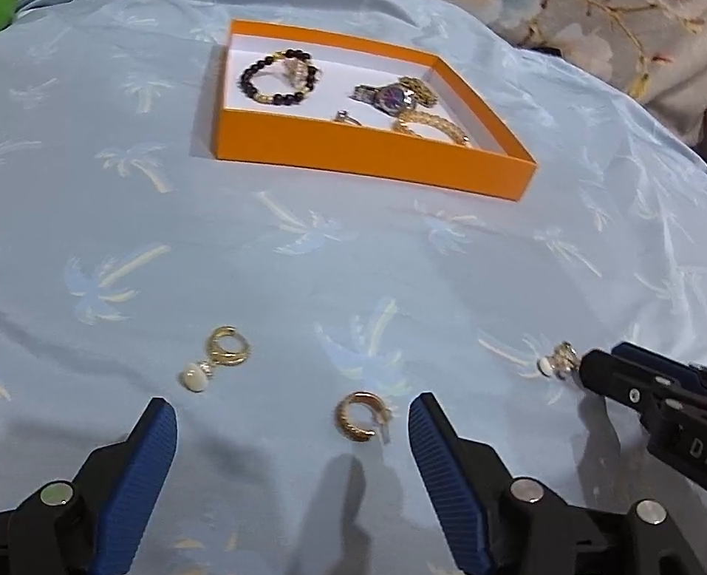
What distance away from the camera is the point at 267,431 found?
139 mm

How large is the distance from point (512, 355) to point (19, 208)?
0.789 ft

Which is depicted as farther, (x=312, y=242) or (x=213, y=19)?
(x=213, y=19)

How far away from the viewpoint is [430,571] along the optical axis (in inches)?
4.72

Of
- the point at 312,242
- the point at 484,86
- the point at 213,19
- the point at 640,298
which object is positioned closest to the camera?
the point at 312,242

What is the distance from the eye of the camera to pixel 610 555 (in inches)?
2.57

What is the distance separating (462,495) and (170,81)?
0.33m

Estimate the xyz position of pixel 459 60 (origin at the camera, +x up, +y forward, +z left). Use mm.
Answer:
(252, 458, -127)

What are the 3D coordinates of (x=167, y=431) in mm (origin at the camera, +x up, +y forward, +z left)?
(-36, 103, 46)

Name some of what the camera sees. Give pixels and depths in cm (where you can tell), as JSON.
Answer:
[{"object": "wristwatch", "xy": [389, 95], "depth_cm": 34.1}, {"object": "orange box", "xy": [363, 157], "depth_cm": 25.7}, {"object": "pale bead", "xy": [195, 377], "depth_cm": 14.3}, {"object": "dark beaded bracelet", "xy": [275, 75]}, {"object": "gold bangle", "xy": [430, 120]}, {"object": "small ring", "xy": [345, 117]}]

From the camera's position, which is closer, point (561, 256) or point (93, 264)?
point (93, 264)

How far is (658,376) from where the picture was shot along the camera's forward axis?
0.16 meters

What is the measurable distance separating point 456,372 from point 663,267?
0.26 metres

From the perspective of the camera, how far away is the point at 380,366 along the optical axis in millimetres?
171

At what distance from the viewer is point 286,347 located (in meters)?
0.17

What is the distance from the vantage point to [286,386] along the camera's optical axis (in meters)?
0.15

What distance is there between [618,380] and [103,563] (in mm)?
196

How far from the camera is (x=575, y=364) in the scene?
0.20 m
